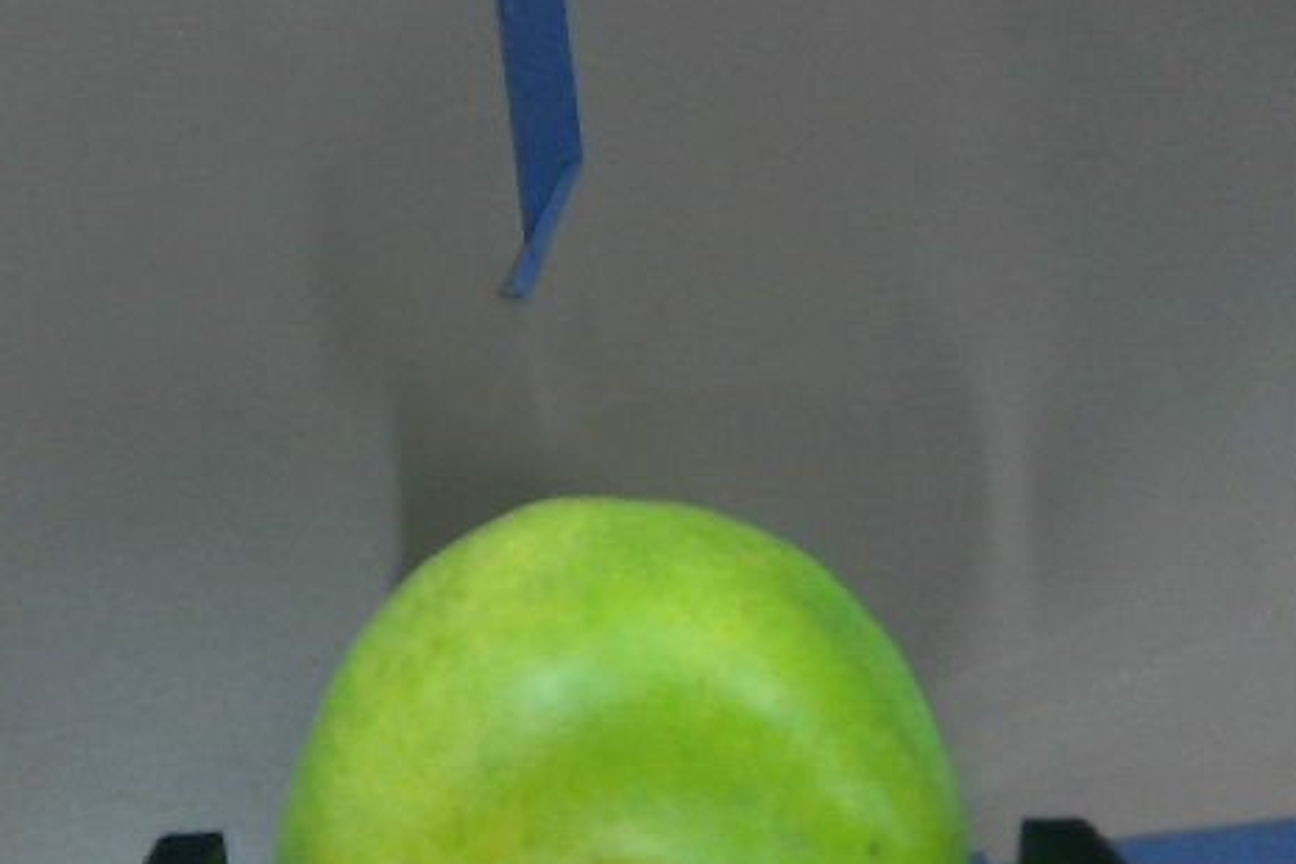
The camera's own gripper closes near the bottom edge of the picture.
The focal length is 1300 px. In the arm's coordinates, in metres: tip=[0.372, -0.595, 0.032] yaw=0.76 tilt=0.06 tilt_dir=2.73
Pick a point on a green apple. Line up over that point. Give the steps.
Green apple: pixel (620, 804)
Where the gripper would land: (613, 854)
Gap right in the picture ≈ 0.000 m
Gap up in the picture ≈ 0.015 m
Picture right, in the arm's axes = (cos(yaw), sin(yaw)) = (cos(0.76), sin(0.76)) = (0.725, 0.689)
Picture up, in the arm's axes = (-sin(yaw), cos(yaw)) = (-0.689, 0.725)
Move = gap right * picture right + gap up * picture up = 0.000 * (0.725, 0.689) + 0.015 * (-0.689, 0.725) = (-0.010, 0.011) m
Target = tip + move = (0.372, -0.595) + (-0.010, 0.011) = (0.362, -0.584) m
Distance to move = sqrt((-0.010)^2 + 0.011^2) = 0.015 m
Already lined up (within 0.02 m)? 0.015 < 0.02, so yes
